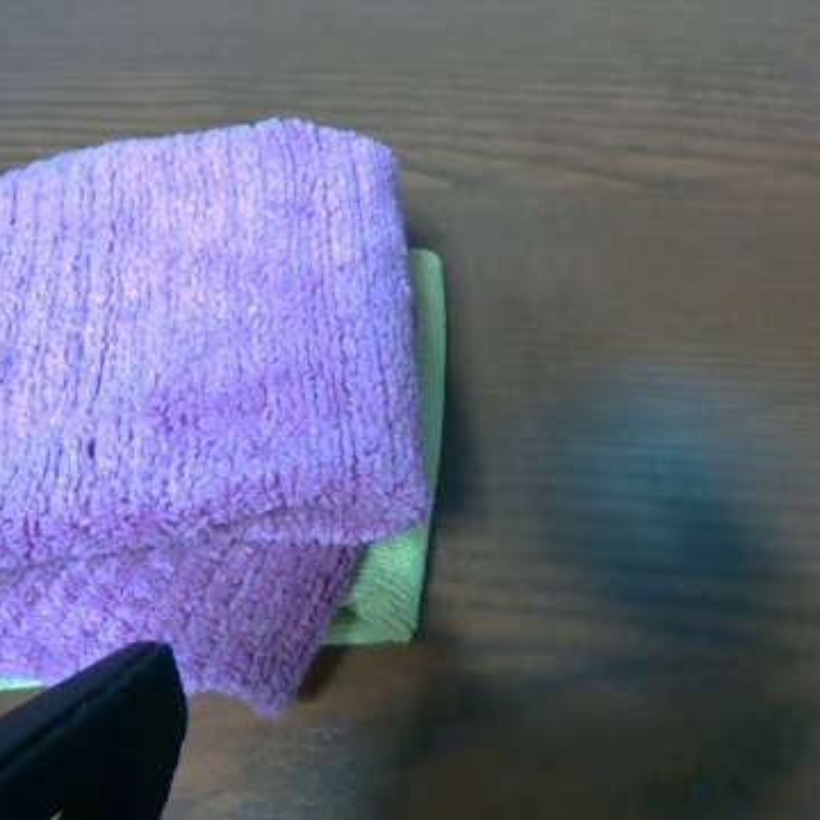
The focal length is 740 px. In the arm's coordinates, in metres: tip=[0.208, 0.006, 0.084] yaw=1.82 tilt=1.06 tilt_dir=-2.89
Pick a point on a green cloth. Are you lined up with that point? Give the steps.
Green cloth: pixel (376, 618)
Going straight down, the gripper lands at: (503, 783)
Gap right in the picture ~ -0.032 m
Gap up in the picture ~ 0.037 m
Picture right, in the arm's axes = (cos(yaw), sin(yaw)) = (cos(1.82), sin(1.82)) = (-0.247, 0.969)
Picture up, in the arm's axes = (-sin(yaw), cos(yaw)) = (-0.969, -0.247)
Move = gap right * picture right + gap up * picture up = -0.032 * (-0.247, 0.969) + 0.037 * (-0.969, -0.247) = (-0.028, -0.040) m
New position = tip + move = (0.208, 0.006) + (-0.028, -0.040) = (0.180, -0.034) m
Length of the move = sqrt((-0.028)**2 + (-0.040)**2) = 0.049 m
Lined up (within 0.02 m)? 0.049 >= 0.02, so no
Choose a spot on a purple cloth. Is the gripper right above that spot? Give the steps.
Purple cloth: pixel (99, 399)
Going straight down, the gripper lands at: (503, 783)
Gap right in the picture ~ -0.091 m
Gap up in the picture ~ 0.070 m
Picture right, in the arm's axes = (cos(yaw), sin(yaw)) = (cos(1.82), sin(1.82)) = (-0.247, 0.969)
Picture up, in the arm's axes = (-sin(yaw), cos(yaw)) = (-0.969, -0.247)
Move = gap right * picture right + gap up * picture up = -0.091 * (-0.247, 0.969) + 0.070 * (-0.969, -0.247) = (-0.045, -0.105) m
New position = tip + move = (0.208, 0.006) + (-0.045, -0.105) = (0.163, -0.099) m
Length of the move = sqrt((-0.045)**2 + (-0.105)**2) = 0.114 m
Lined up (within 0.02 m)? 0.114 >= 0.02, so no
